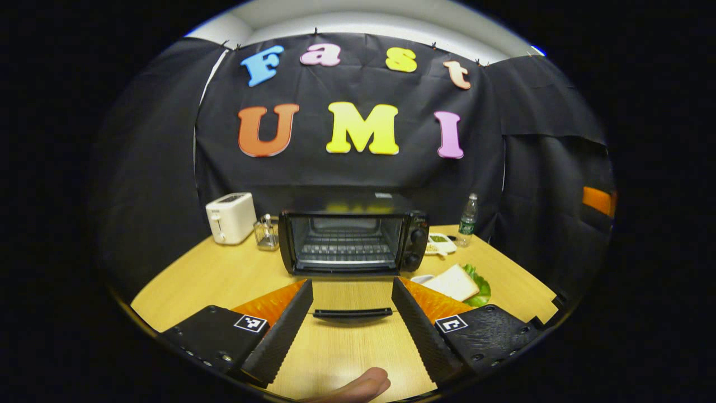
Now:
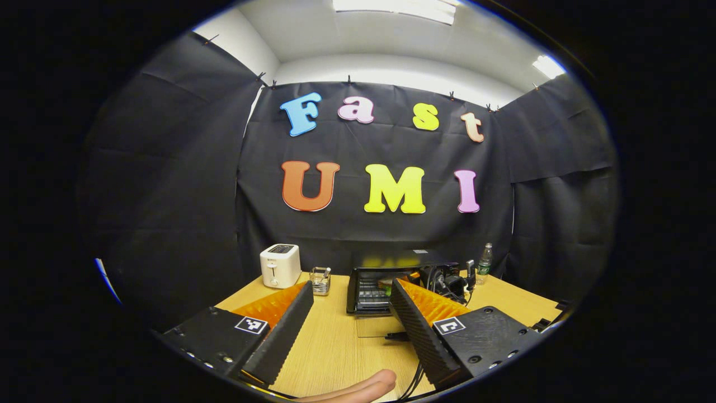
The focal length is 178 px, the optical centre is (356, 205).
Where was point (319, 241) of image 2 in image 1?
[277, 188]
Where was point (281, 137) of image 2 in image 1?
[239, 89]
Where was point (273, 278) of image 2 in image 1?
[220, 232]
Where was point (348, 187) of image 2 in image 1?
[308, 128]
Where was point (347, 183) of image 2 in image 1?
[307, 123]
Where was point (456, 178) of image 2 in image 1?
[436, 120]
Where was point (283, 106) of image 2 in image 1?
[243, 62]
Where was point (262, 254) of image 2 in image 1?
[208, 206]
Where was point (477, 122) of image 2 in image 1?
[463, 70]
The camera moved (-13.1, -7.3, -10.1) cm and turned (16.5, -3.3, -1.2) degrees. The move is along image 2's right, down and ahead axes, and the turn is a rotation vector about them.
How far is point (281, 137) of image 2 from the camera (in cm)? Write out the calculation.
Match in image 1: (239, 89)
Lens distortion: too large to triangulate
Estimated depth ≈ 90.6 cm
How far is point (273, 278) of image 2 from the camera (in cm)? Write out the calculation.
Match in image 1: (220, 232)
Lens distortion: too large to triangulate
Estimated depth ≈ 55.0 cm
